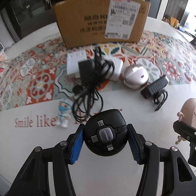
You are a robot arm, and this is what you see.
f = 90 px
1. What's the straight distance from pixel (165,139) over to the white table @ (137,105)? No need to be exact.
97 mm
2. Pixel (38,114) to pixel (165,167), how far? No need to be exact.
236 mm
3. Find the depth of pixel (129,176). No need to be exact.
119 mm
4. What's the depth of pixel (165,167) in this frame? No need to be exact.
47 mm
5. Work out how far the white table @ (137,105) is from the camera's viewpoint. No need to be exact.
170 mm
